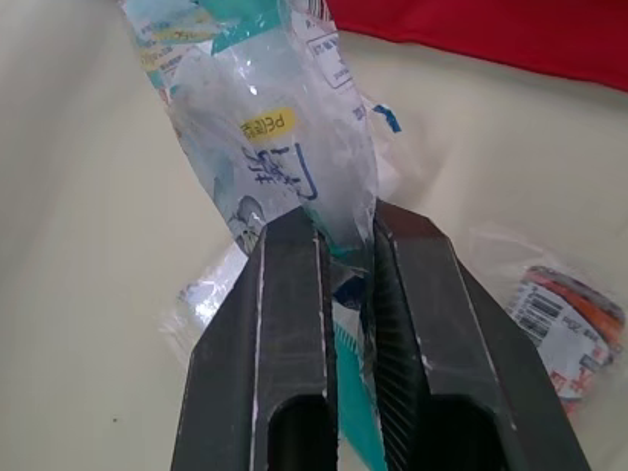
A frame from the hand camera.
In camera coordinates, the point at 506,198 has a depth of 196 millimetres.
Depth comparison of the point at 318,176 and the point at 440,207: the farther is the point at 440,207.
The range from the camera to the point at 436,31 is 219 millimetres.
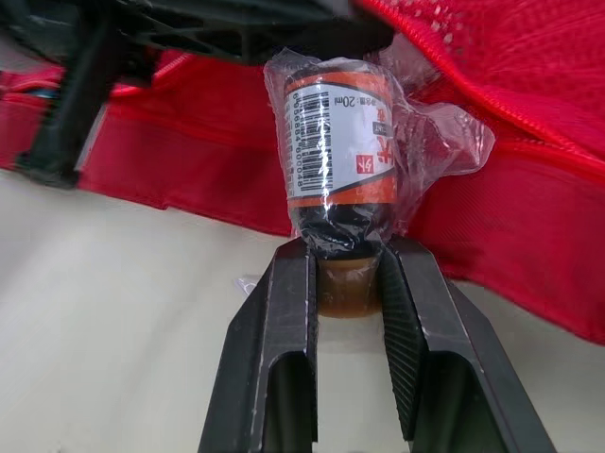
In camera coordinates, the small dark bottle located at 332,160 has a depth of 83 millimetres.
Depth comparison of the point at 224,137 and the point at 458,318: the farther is the point at 224,137.
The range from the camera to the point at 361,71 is 85 millimetres.
